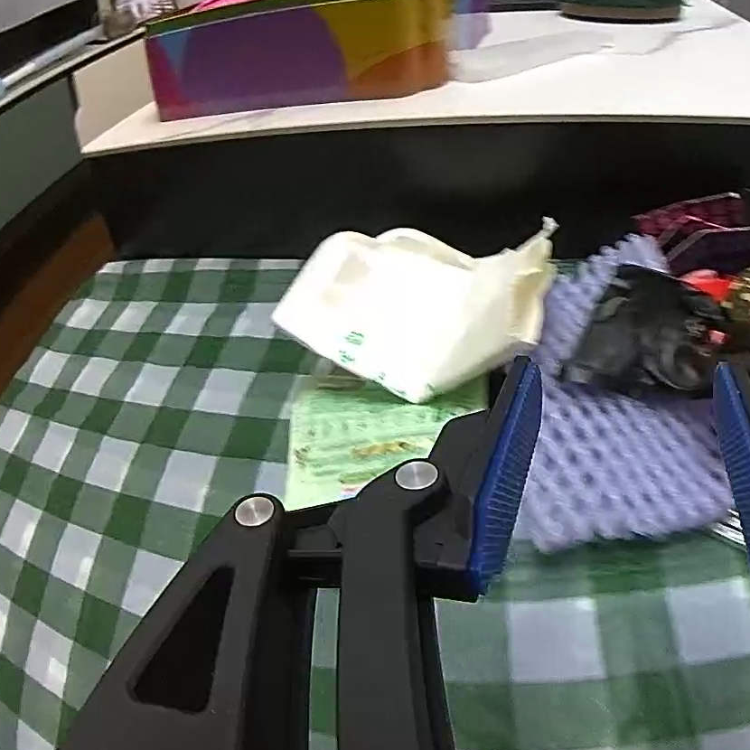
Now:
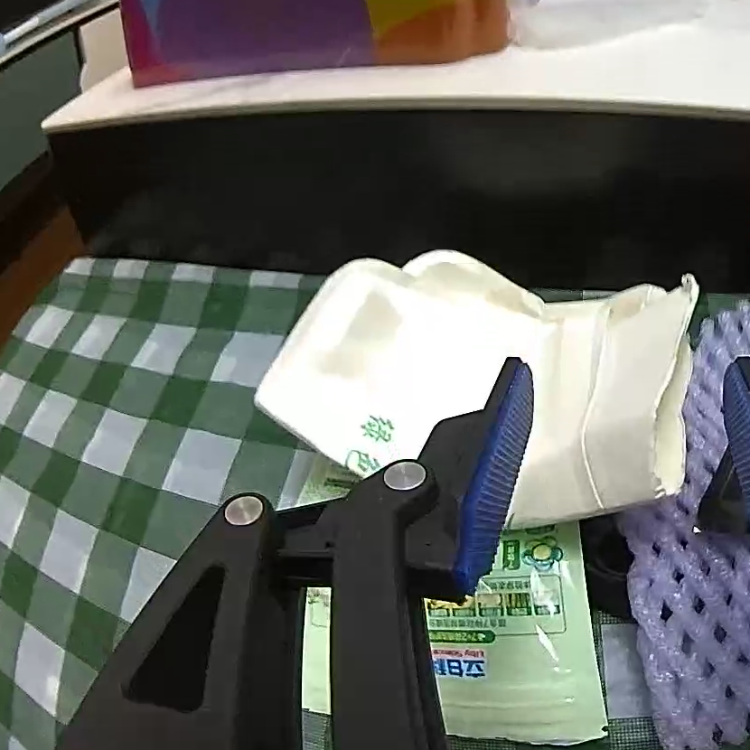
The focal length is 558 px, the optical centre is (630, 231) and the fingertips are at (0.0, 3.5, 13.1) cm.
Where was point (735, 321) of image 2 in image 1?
[602, 261]
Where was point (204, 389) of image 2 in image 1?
[225, 342]
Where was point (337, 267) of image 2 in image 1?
[325, 237]
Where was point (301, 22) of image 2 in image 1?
[294, 68]
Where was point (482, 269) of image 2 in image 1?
[428, 239]
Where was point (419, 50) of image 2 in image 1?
[383, 86]
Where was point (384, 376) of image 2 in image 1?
[360, 305]
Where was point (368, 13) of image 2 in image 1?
[343, 60]
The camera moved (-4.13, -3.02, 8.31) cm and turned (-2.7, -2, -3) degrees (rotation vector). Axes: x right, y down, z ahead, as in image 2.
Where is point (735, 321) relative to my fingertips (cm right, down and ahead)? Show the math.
In image 1: (602, 261)
Lens distortion: small
Without the rotation = (602, 261) rotated by (2.7, 2, 3) degrees = (621, 234)
Disparity in x = 621 - 735 = -114 px
Pixels from centre = 621 - 630 = -9 px
Depth = (focal length × move right - pixels from centre × move ahead) / disparity = (558 × (-4.13) - (-9) × 8.31) / (-114) = (-2304.54 - (-74.79)) / (-114) = -2229.75 / (-114) = 19.6 cm
Right of the camera = (x - centre x) × depth / focal length = (735 - 630) × 19.6 / 558 = 3.7 cm
Down from the camera = (y - centre y) × depth / focal length = (321 - 231) × 19.6 / 558 = 3.2 cm
Offset = (right, down, depth) - fingertips = (3.7, 3.2, 19.6) - (0.0, 3.5, 13.1) = (3.7, -0.3, 6.5) cm
Between the fingers? no
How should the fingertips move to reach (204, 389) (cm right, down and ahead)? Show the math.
In image 1: (225, 342)
Lens distortion: too large to triangulate
Depth by eye ≈ 18.7 cm
Right of the camera ≈ -18.9 cm
Down from the camera ≈ 7.0 cm
Offset = (right, down, depth) - fingertips = (-18.9, 7.0, 18.7) - (0.0, 3.5, 13.1) = (-18.9, 3.5, 5.6) cm
Between the fingers? no
